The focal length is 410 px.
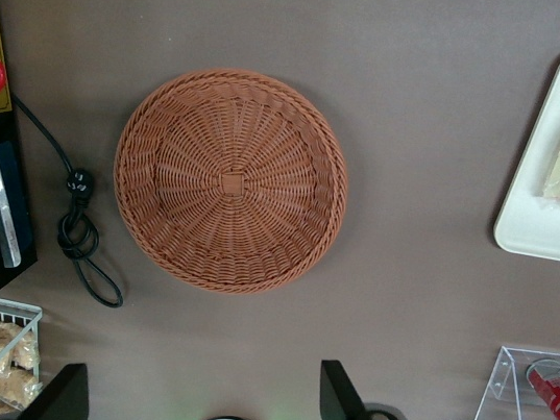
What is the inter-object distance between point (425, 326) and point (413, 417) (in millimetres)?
179

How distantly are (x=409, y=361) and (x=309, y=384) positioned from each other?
165 mm

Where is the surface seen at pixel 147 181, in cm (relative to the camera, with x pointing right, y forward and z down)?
(-17.9, 53.8, -3.8)

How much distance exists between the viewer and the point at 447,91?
49.9cm

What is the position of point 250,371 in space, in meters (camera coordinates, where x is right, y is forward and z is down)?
(-0.049, 0.667, 0.269)

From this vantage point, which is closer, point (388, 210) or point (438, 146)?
point (438, 146)

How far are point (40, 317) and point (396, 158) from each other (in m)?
0.611

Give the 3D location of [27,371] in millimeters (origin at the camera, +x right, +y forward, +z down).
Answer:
(-433, 670, 278)

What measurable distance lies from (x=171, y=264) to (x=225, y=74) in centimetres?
26.0

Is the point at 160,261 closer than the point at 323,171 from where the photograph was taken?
No

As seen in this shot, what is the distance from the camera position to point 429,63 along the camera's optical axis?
1.606 feet

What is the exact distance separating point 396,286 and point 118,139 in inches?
17.55

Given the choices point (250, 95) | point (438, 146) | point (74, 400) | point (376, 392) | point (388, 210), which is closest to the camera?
point (74, 400)

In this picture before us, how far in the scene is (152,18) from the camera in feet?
1.601

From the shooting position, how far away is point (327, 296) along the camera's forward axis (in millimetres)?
609

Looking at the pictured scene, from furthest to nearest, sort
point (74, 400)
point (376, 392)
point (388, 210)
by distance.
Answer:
1. point (376, 392)
2. point (388, 210)
3. point (74, 400)

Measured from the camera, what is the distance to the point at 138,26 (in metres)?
0.492

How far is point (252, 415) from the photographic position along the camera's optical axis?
2.290 feet

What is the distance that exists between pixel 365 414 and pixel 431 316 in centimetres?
54.9

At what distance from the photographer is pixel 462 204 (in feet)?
1.800

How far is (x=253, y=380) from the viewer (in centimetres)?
67.3

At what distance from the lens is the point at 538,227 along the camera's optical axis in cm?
55.0

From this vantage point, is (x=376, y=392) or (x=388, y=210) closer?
(x=388, y=210)
